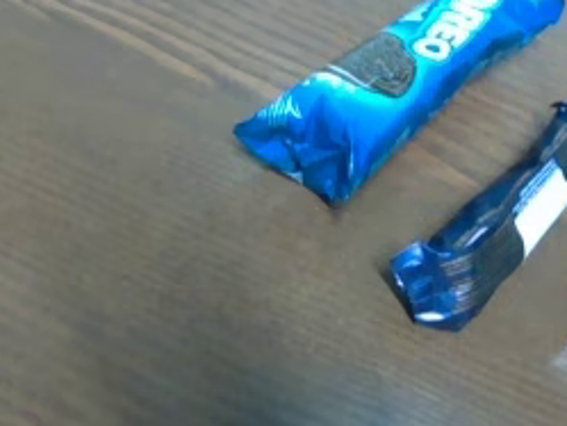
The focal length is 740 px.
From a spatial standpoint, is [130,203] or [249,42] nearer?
[130,203]

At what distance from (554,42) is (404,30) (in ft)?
0.47

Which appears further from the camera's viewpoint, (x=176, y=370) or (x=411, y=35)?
(x=411, y=35)

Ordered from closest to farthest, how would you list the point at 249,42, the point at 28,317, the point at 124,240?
the point at 28,317, the point at 124,240, the point at 249,42

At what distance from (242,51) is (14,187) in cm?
12.6

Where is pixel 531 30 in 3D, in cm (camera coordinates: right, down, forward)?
(11.6, -8.5, 35.2)

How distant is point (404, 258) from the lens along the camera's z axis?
255 millimetres

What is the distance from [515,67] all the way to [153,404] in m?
0.26

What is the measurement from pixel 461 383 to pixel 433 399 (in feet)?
0.04

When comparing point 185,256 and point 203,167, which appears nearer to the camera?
point 185,256

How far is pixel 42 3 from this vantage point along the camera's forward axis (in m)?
0.32

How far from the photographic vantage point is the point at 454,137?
1.097 feet

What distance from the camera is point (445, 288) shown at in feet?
0.82

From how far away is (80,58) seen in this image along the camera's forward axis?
0.31 m

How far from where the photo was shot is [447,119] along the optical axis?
0.34m

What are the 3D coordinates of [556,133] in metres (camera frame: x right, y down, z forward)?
(0.114, -0.033, 0.312)

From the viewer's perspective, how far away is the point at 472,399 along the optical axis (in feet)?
0.81

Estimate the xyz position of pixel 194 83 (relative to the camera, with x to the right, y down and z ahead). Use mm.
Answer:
(-37, -54, 315)

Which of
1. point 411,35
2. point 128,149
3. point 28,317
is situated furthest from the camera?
point 411,35

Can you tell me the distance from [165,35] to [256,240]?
0.376ft

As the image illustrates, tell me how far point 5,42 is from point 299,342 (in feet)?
0.56

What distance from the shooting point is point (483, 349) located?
0.26 meters

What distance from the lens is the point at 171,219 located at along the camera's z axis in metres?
0.27
